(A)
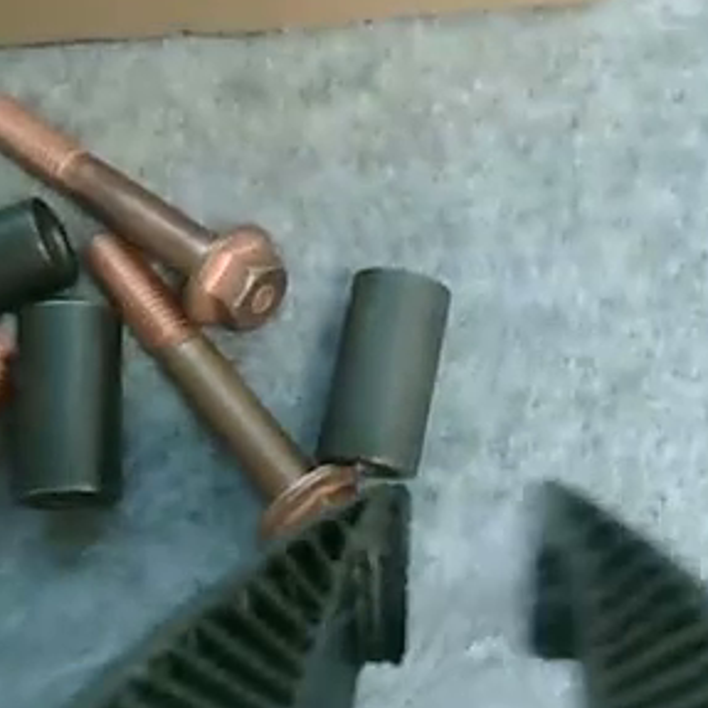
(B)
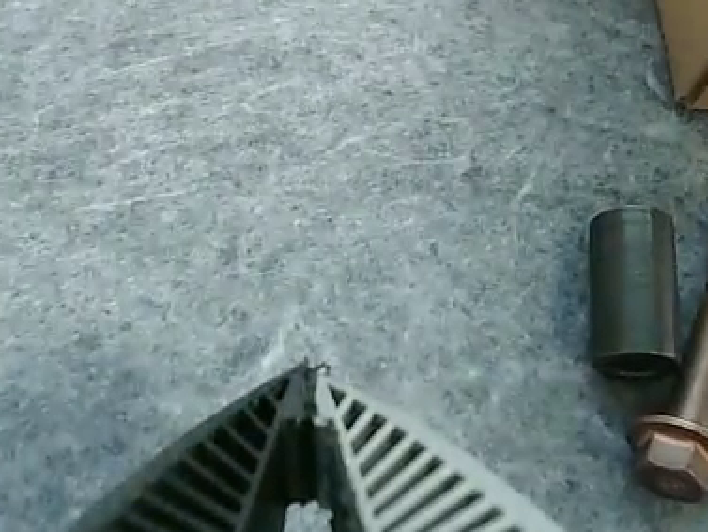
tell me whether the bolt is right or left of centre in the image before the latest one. Left.
